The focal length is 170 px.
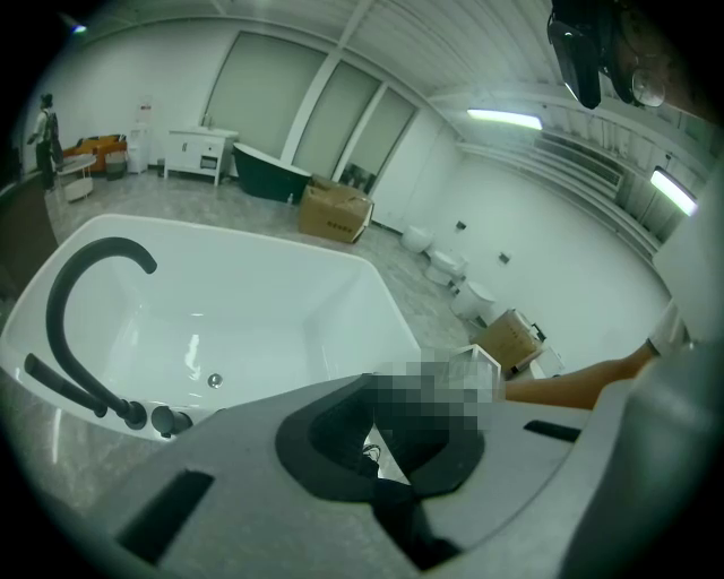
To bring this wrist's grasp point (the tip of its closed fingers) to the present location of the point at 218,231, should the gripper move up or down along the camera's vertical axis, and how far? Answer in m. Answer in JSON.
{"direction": "up", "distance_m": 0.288}

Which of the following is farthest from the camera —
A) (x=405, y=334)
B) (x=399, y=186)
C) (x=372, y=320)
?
(x=399, y=186)

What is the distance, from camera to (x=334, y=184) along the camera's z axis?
94.57 inches

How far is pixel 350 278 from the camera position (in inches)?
37.28

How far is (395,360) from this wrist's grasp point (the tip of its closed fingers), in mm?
597

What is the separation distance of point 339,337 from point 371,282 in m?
0.348

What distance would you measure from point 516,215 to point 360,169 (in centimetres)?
305.0

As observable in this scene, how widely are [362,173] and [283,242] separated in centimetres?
327.5

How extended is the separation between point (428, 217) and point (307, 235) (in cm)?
314.6

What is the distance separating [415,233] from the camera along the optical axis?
3375 millimetres

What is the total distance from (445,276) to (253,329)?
9.662 feet

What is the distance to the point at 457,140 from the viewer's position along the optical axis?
2.860m

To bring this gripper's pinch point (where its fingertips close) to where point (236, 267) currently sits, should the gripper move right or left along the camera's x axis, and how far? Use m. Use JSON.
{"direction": "left", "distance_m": 0.588}

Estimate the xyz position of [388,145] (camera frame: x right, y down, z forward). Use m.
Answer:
(0.430, -2.926, 2.852)

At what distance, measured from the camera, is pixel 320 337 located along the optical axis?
958mm

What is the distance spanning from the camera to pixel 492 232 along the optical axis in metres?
2.631

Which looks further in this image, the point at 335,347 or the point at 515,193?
the point at 515,193

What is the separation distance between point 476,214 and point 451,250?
0.962m

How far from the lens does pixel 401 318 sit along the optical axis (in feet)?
2.361

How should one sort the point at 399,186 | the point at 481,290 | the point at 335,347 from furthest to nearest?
the point at 399,186 > the point at 481,290 > the point at 335,347

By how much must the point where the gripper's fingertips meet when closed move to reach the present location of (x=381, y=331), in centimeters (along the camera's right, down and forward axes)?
(5.6, 13.4, 63.0)

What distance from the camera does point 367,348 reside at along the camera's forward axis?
76.8 cm

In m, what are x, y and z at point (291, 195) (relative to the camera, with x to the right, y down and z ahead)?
(-1.163, -1.451, 2.306)

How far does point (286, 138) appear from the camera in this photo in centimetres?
224.8

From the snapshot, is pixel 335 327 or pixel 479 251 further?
pixel 479 251

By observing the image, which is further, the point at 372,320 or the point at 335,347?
the point at 335,347

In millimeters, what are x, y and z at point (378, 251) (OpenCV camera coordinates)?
(178, -609, 2695)
